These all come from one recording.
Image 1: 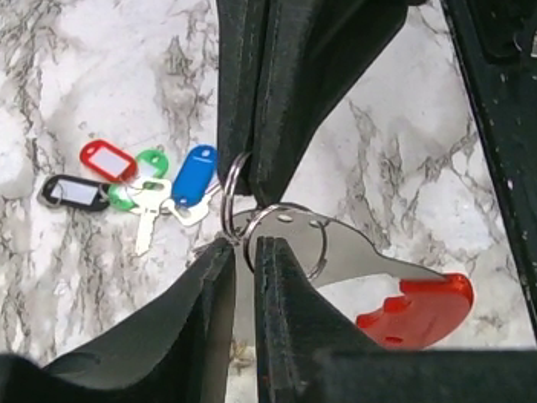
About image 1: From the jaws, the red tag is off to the left as seen in the photo.
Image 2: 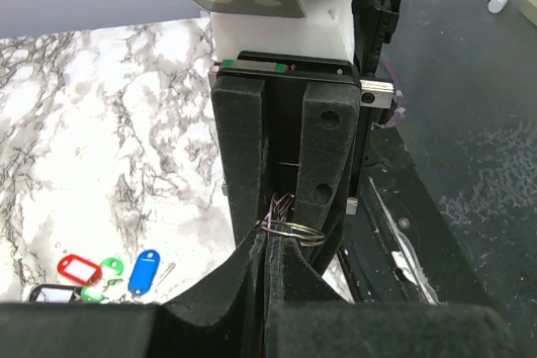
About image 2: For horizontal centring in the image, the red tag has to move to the right.
